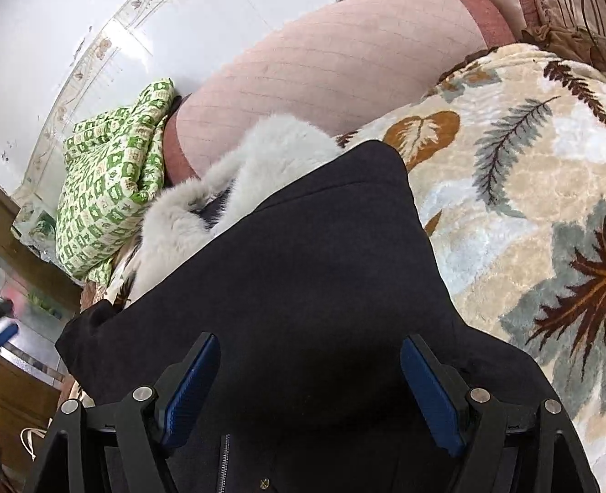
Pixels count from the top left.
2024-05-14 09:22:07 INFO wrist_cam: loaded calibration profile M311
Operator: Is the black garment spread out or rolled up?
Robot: The black garment is spread out on the bed.
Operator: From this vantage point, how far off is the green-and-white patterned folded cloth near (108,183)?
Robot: Around 45.2 cm.
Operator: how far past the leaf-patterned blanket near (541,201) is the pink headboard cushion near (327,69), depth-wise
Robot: by 23.4 cm
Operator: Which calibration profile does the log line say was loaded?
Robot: M311
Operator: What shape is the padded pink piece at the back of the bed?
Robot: It is long and rounded, like a bolster.
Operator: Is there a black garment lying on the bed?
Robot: Yes, there is.
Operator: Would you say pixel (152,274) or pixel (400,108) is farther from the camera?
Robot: Pixel (400,108) is the more distant one.
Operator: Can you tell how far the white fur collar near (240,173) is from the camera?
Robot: The camera is 31.7 cm from the white fur collar near (240,173).
